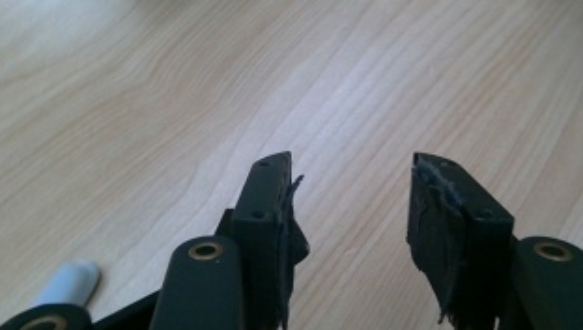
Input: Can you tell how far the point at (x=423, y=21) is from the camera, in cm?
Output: 21.0
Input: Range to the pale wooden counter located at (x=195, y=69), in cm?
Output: 19.3
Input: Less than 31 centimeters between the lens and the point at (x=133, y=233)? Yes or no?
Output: Yes.
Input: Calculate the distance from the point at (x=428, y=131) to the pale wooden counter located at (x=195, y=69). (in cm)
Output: 11.2
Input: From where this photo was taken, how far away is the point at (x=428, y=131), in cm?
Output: 18.7
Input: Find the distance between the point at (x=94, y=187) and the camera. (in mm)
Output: 172
